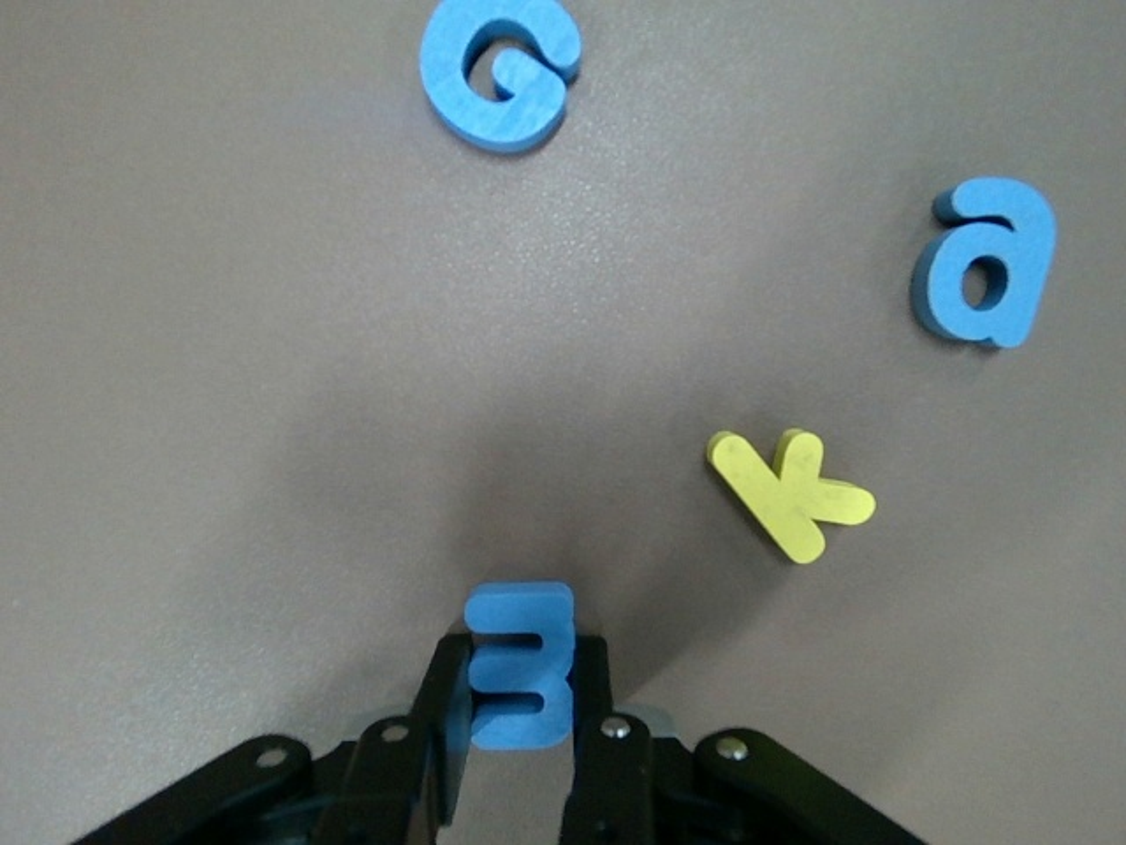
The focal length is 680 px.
Operator: Estimate the camera's range to the blue letter at 1007,224.
a. 6.3 centimeters
b. 30.4 centimeters
c. 13.8 centimeters
d. 66.6 centimeters
Robot: c. 13.8 centimeters
Operator: How broad is the blue letter at 1007,224?
a. 2.4 centimeters
b. 4.9 centimeters
Robot: a. 2.4 centimeters
